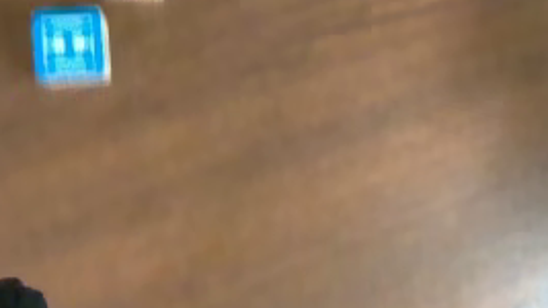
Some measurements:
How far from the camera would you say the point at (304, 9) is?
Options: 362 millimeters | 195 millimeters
362 millimeters

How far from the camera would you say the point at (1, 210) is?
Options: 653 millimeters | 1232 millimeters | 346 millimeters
346 millimeters

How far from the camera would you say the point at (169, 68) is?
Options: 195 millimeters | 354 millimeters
354 millimeters

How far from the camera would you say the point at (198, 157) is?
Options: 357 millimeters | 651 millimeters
357 millimeters

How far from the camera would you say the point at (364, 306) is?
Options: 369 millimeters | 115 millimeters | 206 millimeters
369 millimeters

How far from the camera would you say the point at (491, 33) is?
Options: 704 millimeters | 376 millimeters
376 millimeters

